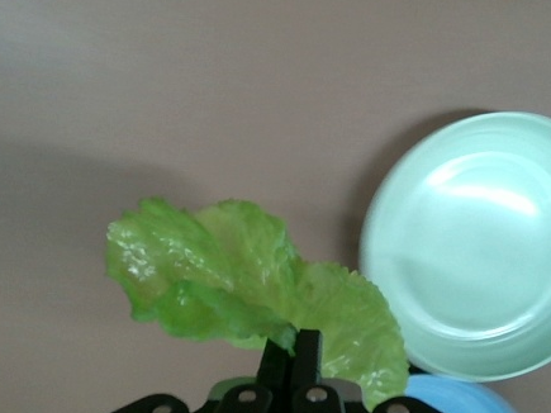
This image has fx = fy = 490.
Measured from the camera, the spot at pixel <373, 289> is 19.0 cm away.
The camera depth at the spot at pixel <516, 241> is 35.2 cm.
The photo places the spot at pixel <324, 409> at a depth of 11.4 cm.
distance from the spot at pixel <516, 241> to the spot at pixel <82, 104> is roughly 32.0 cm
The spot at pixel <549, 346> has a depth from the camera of 36.0 cm.
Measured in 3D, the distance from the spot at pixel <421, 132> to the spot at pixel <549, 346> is 19.3 cm.
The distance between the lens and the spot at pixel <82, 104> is 33.2 cm.
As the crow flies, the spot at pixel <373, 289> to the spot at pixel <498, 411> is 25.7 cm.
